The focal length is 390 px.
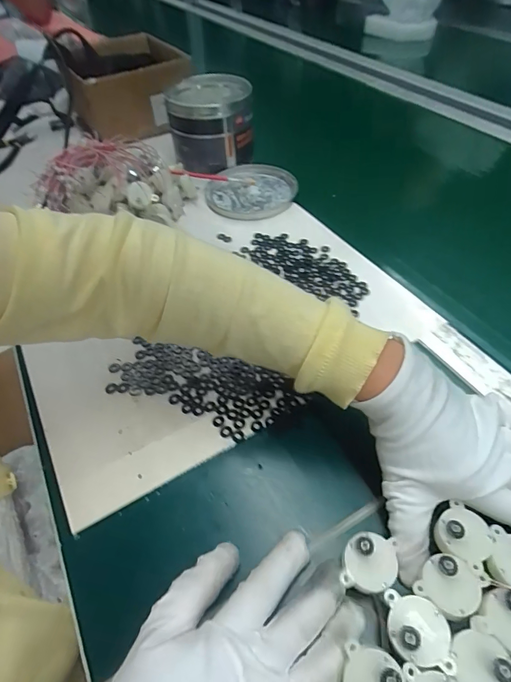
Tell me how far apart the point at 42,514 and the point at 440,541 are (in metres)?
0.342

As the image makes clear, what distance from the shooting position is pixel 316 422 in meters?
0.332

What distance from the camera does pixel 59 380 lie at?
0.363 meters

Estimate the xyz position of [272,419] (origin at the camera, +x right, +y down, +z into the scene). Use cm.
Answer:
(1.5, 6.7, 33.5)

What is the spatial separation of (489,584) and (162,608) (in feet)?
0.631

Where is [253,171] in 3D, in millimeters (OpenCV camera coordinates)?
(-3, -257, 594)

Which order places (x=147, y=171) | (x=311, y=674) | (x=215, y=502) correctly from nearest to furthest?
(x=311, y=674)
(x=215, y=502)
(x=147, y=171)

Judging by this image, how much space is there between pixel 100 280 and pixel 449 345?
31.7cm

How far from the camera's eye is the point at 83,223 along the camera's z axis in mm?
261

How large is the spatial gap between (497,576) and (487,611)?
23mm

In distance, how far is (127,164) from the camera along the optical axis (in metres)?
0.511

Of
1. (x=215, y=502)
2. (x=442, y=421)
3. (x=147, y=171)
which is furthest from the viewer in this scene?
(x=147, y=171)

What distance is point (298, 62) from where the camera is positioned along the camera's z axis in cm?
105.8

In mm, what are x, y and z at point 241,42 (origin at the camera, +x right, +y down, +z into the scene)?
(-41, -895, 1179)

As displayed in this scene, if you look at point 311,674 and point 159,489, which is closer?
point 311,674

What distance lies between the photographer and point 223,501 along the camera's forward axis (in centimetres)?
29.8

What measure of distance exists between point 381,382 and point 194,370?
18.2 centimetres

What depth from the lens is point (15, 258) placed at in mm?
236

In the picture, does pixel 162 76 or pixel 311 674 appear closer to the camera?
pixel 311 674

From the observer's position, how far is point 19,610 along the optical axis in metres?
0.222

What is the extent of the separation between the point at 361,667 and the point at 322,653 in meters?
0.021

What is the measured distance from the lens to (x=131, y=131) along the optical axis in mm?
670

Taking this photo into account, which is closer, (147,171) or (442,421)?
(442,421)
